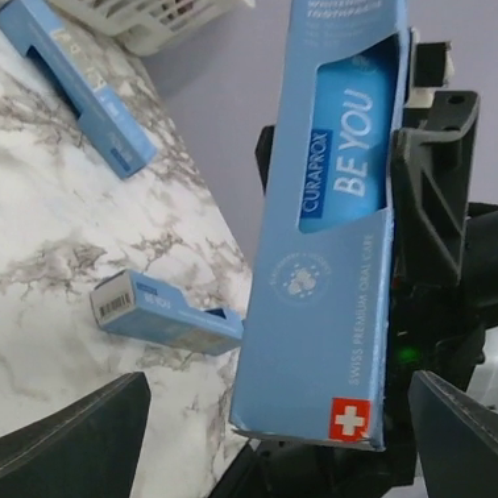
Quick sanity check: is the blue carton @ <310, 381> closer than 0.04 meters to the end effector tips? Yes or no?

Yes

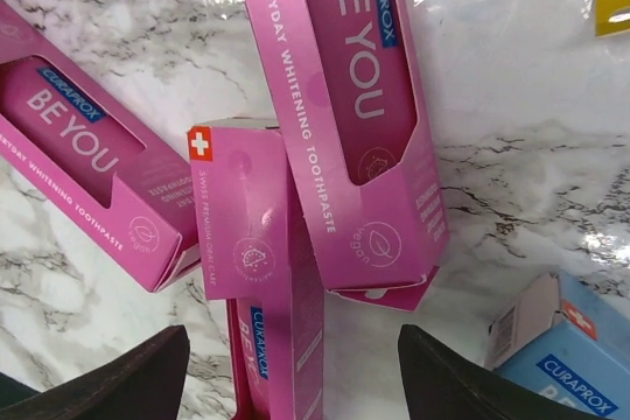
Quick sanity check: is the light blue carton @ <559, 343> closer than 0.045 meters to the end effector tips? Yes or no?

No

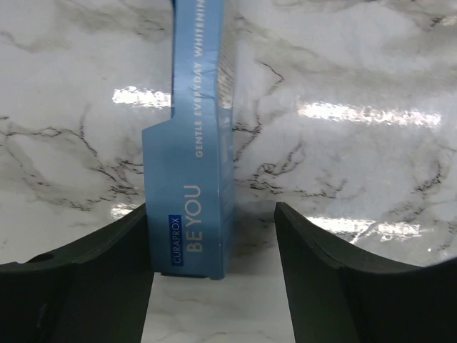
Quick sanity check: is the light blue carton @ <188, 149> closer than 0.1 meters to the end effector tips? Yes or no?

Yes

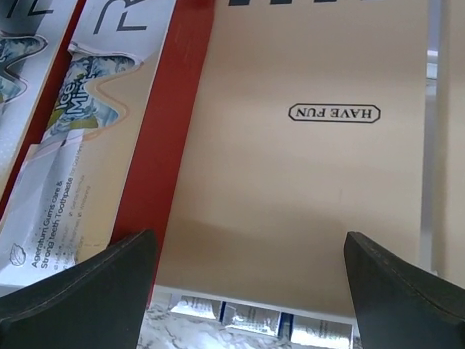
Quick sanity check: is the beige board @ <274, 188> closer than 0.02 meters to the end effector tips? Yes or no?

No

